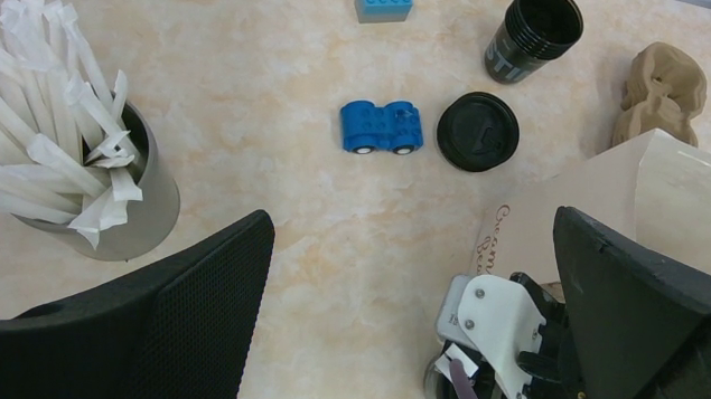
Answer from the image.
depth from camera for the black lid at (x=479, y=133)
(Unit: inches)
Approximately 22.9 inches
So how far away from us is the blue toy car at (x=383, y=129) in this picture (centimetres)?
Approximately 54.6 centimetres
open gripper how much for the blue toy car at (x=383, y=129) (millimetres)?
Approximately 47 millimetres
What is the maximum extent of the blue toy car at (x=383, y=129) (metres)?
Approximately 0.093 metres
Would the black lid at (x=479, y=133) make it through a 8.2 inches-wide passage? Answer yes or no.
Yes
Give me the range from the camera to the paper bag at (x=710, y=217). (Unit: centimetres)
Approximately 43.6 centimetres
